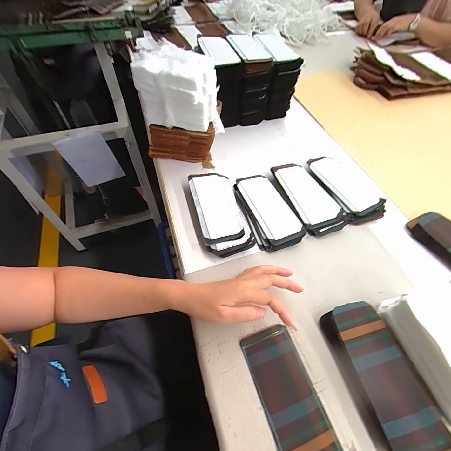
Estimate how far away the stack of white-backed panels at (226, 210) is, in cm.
44.6
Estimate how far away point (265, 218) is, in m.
0.443
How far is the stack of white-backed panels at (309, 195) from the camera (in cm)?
48.2
